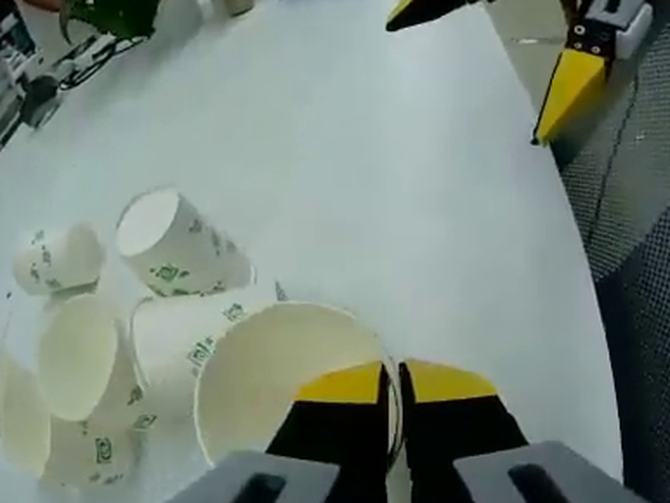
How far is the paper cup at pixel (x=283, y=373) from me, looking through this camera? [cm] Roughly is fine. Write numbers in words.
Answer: Fourteen centimetres
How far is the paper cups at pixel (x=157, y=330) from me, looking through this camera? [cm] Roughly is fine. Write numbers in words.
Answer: Seventeen centimetres
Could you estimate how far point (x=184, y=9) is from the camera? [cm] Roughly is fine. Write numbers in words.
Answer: Fifty-seven centimetres
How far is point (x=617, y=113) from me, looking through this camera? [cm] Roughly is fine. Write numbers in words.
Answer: Nineteen centimetres
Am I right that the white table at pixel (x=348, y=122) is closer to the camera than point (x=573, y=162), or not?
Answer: No
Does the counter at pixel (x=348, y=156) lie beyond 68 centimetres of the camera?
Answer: No
